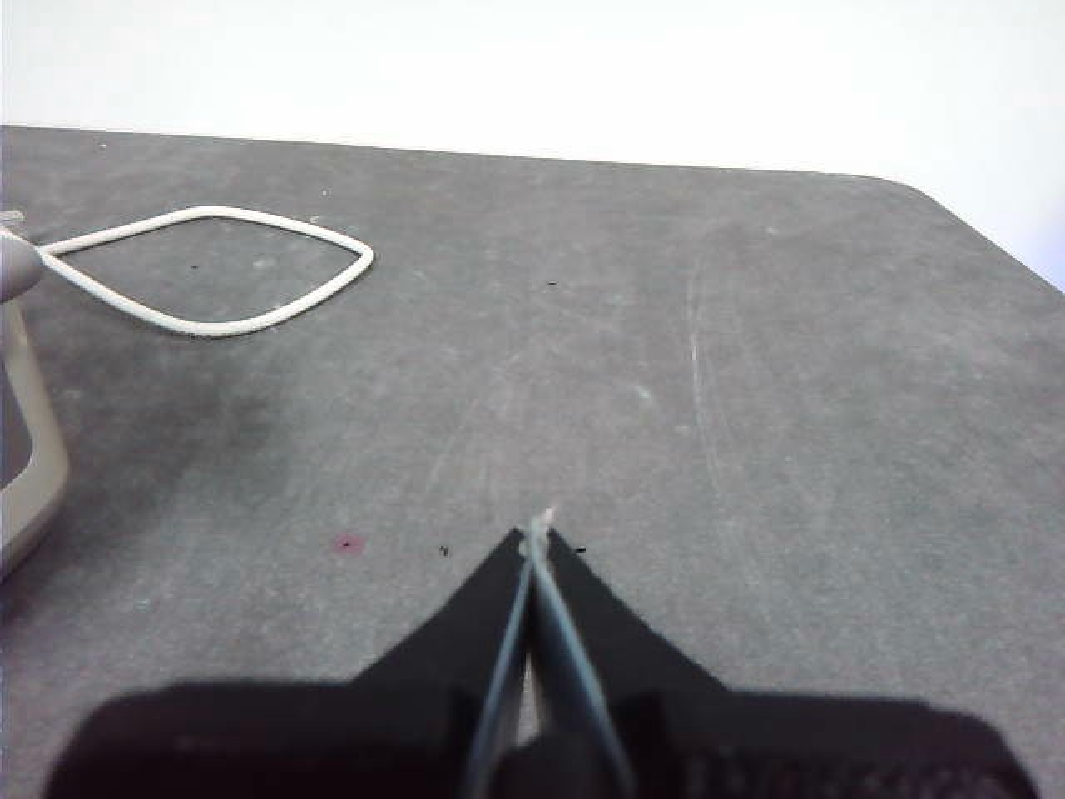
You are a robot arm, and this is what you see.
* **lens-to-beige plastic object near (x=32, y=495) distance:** 10 inches
